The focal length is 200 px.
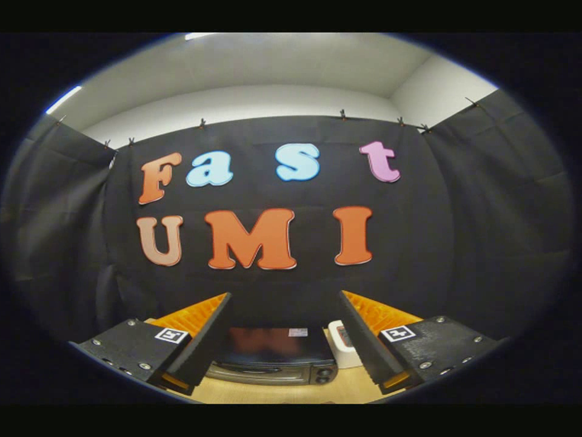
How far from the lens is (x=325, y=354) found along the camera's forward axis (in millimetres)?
405

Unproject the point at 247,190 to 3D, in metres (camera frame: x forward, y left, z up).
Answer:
(0.804, 0.182, 0.132)

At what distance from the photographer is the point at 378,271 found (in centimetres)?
74.9

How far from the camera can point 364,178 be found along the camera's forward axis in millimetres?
821

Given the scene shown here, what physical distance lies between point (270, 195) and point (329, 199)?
240 millimetres

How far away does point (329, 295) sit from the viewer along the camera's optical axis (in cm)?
73.4

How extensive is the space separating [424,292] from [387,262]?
0.29 m

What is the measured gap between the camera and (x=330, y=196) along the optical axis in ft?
2.63

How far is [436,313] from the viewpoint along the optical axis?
69.4 cm

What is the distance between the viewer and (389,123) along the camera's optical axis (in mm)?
897

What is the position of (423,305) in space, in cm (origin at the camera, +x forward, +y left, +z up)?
(70.8, -64.3, -46.8)

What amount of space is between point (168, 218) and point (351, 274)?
0.85m

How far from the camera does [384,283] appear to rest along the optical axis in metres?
0.74

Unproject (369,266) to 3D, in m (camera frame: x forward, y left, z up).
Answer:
(0.753, -0.325, -0.222)

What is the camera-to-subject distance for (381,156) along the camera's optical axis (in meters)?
0.84

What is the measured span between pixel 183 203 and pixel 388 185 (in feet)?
3.06

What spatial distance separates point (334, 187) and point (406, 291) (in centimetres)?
62.1
